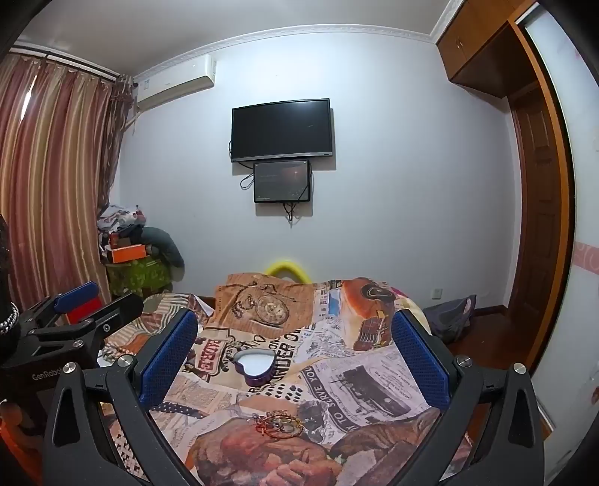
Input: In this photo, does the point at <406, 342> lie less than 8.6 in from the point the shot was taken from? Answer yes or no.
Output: Yes
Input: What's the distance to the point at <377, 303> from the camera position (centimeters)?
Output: 80.8 cm
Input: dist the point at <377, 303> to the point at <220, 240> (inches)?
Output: 51.3 in
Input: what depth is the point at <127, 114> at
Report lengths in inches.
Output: 63.5 in
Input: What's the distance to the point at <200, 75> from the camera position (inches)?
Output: 54.0 in
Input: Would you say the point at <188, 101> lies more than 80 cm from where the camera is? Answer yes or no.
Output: Yes
